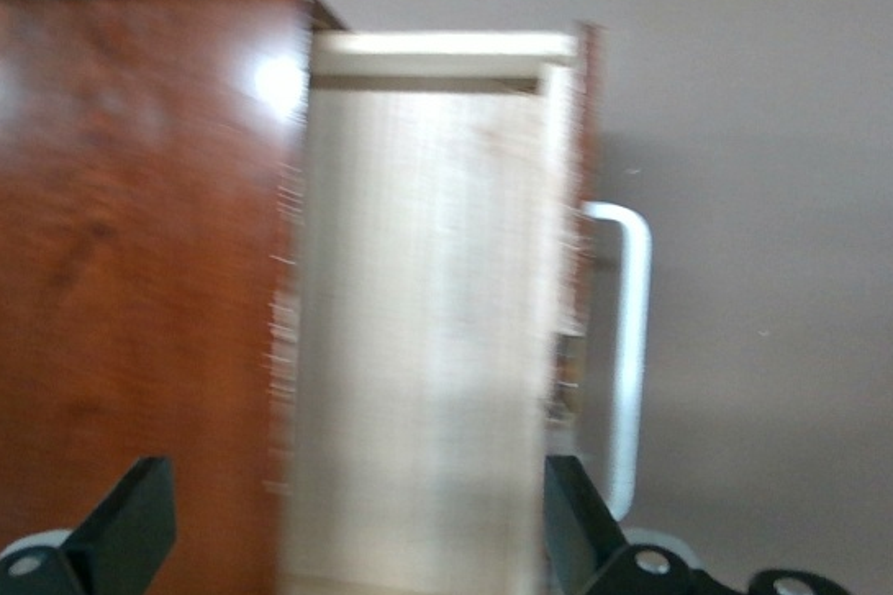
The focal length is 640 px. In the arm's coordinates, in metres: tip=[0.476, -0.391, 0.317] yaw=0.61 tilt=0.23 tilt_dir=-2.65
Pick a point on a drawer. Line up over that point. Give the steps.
Drawer: at (423, 338)
Spot straight below the gripper: (436, 341)
Gap right in the image ≈ -0.007 m
Gap up in the image ≈ 0.001 m
Image right, in the arm's axes = (cos(yaw), sin(yaw)) = (cos(0.61), sin(0.61)) = (0.820, 0.573)
Image up, in the arm's axes = (-sin(yaw), cos(yaw)) = (-0.573, 0.820)
Move = gap right × image right + gap up × image up = -0.007 × (0.820, 0.573) + 0.001 × (-0.573, 0.820) = (-0.006, -0.003) m
Goal = tip + move = (0.476, -0.391) + (-0.006, -0.003) = (0.470, -0.394) m
Distance to move = √((-0.006)² + (-0.003)²) = 0.007 m
Lined up before the move (within 0.02 m)? 0.007 < 0.02, so yes
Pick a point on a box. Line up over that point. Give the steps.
Box: at (81, 289)
Spot straight below the gripper: (436, 341)
Gap right in the image ≈ -0.167 m
Gap up in the image ≈ 0.033 m
Image right, in the arm's axes = (cos(yaw), sin(yaw)) = (cos(0.61), sin(0.61)) = (0.820, 0.573)
Image up, in the arm's axes = (-sin(yaw), cos(yaw)) = (-0.573, 0.820)
Move = gap right × image right + gap up × image up = -0.167 × (0.820, 0.573) + 0.033 × (-0.573, 0.820) = (-0.156, -0.069) m
Goal = tip + move = (0.476, -0.391) + (-0.156, -0.069) = (0.320, -0.460) m
Distance to move = √((-0.156)² + (-0.069)²) = 0.171 m
Lined up before the move (within 0.02 m)? 0.171 ≥ 0.02, so no
